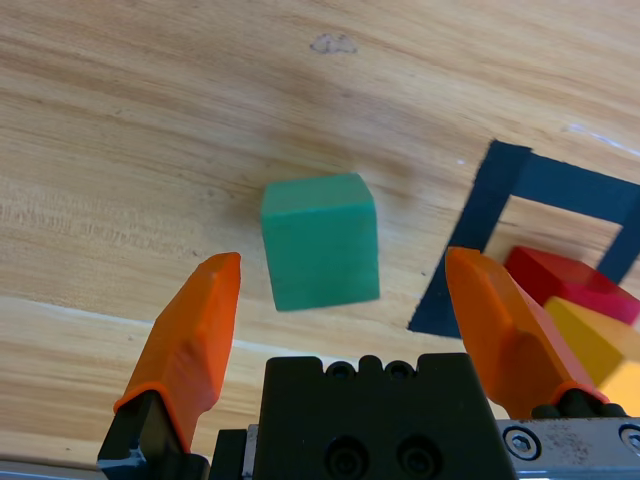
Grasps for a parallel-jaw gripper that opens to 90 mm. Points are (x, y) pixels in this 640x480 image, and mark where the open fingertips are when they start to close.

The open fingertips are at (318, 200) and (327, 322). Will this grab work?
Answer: No

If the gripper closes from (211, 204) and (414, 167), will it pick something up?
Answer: Yes

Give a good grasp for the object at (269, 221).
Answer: [[244, 238], [390, 220]]

